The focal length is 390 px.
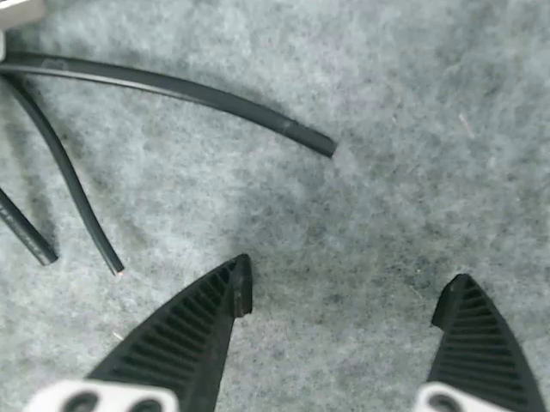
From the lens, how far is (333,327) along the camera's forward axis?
0.415ft

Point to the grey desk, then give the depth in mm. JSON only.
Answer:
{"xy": [387, 103], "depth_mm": 111}

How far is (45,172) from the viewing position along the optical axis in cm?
11.3

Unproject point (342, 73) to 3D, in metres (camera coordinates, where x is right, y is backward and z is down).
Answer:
(0.017, -0.109, -0.037)

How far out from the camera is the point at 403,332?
0.416ft

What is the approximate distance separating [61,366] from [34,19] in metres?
0.105

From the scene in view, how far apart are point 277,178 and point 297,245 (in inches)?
0.87

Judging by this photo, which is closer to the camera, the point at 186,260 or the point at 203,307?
the point at 203,307

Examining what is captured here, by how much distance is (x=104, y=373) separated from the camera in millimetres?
78

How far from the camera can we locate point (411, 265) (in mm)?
123

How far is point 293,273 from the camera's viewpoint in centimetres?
12.1

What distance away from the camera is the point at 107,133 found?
4.36 inches

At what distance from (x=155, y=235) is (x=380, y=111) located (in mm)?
76

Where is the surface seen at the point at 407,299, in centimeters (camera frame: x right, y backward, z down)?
(4.0, -12.4, 3.0)

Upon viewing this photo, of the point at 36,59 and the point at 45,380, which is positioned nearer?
the point at 36,59

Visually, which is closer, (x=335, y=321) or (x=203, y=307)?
(x=203, y=307)

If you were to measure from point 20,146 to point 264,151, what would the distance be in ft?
0.228

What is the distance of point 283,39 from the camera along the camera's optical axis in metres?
0.107
